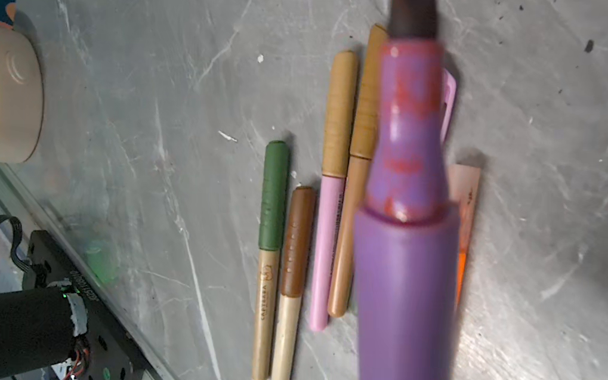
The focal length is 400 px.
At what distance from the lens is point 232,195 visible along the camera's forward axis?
279 mm

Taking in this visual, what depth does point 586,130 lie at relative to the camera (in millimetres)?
138

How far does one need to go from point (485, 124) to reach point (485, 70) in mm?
22

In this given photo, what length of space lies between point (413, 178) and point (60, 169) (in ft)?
1.52

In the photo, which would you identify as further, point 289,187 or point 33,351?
point 33,351

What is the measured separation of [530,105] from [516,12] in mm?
37

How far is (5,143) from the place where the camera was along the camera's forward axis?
469mm

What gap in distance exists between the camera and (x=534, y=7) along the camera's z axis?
15.4 centimetres

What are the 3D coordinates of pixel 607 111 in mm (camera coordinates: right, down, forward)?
(113, -28, 133)

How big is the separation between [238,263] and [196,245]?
0.151 ft

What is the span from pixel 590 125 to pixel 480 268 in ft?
0.23

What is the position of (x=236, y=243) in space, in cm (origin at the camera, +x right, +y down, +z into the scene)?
(-4.0, 3.4, 27.6)

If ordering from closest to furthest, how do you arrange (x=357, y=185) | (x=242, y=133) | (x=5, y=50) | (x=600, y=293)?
(x=600, y=293) → (x=357, y=185) → (x=242, y=133) → (x=5, y=50)

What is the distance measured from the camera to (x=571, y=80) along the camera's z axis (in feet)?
0.47

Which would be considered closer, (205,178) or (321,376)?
(321,376)

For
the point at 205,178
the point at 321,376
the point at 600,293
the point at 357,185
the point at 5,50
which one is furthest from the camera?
the point at 5,50

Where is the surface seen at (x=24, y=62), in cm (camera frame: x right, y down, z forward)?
(-24.9, -10.5, 46.0)

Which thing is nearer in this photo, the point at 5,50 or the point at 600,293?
the point at 600,293

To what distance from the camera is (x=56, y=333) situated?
0.37m

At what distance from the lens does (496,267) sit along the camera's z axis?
15.9 centimetres

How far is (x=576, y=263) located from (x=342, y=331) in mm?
124

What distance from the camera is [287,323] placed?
230mm

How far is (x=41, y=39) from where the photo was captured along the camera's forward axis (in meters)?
0.47
